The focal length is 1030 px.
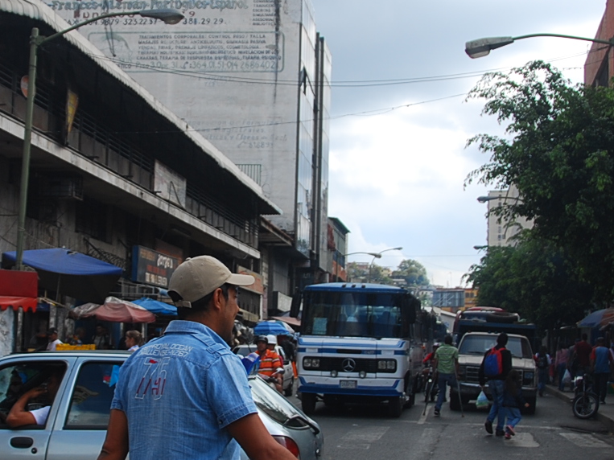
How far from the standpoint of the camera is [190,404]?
126 inches

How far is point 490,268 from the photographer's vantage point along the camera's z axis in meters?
60.7

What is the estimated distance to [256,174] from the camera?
185 ft

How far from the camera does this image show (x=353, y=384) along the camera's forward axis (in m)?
22.4

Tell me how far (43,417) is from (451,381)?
18431mm

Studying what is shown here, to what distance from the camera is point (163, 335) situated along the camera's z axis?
3.41 meters

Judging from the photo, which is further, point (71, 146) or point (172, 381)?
point (71, 146)

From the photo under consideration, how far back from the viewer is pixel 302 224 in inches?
2493

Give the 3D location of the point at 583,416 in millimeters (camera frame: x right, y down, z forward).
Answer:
(6199, 4211, 23684)

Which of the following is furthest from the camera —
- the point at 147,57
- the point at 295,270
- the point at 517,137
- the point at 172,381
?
the point at 295,270

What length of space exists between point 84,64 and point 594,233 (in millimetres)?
14933

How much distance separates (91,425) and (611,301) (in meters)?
16.5

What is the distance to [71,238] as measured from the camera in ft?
94.0

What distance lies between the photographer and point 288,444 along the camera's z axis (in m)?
7.35

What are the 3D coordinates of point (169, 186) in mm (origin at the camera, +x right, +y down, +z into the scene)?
(-4879, -1537, 36299)

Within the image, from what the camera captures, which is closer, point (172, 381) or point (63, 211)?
point (172, 381)

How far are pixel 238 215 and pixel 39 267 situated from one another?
93.5 feet

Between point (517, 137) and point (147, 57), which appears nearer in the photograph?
point (517, 137)

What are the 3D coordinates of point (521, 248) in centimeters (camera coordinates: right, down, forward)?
(963, 85, 4759)

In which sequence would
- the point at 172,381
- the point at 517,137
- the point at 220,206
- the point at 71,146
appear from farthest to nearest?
the point at 220,206 > the point at 71,146 > the point at 517,137 > the point at 172,381

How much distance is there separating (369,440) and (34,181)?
1360 cm

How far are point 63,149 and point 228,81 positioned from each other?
99.0 feet

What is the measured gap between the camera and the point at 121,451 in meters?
3.32
